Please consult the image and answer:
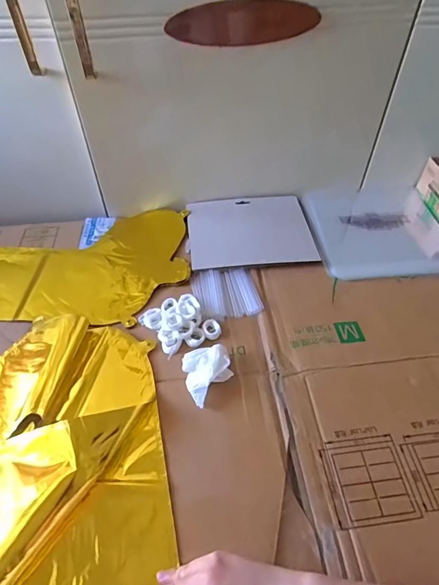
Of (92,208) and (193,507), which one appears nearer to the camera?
(193,507)

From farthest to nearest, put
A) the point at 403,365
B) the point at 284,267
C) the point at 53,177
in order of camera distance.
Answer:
the point at 53,177 > the point at 284,267 > the point at 403,365

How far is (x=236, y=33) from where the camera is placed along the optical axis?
18.96 inches

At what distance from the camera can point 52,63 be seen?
0.507 meters

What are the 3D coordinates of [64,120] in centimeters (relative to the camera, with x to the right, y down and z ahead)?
(-27.1, -30.1, 67.6)

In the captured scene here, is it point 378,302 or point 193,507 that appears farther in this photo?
point 378,302

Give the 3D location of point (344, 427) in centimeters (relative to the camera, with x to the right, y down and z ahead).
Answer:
(13.8, 14.9, 42.6)

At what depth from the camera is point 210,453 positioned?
1.330ft

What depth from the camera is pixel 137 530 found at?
36.2cm

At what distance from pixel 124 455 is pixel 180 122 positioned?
1.784 ft

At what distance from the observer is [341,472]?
0.399 m

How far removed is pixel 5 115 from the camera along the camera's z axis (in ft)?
2.195

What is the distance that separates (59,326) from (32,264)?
6.16 inches

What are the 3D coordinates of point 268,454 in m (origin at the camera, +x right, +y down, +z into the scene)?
(0.052, 0.172, 0.409)

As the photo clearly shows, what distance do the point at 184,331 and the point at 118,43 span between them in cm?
48.9

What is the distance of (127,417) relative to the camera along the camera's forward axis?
0.412 m

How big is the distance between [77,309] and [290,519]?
36.3 cm

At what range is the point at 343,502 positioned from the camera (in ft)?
1.255

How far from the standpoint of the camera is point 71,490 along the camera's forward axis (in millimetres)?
371

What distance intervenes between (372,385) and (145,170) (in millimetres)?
540

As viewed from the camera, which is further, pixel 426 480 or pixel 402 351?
pixel 402 351

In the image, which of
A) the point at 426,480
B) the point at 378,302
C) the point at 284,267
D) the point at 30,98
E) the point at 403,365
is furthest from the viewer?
the point at 30,98

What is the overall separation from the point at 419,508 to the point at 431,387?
0.464ft
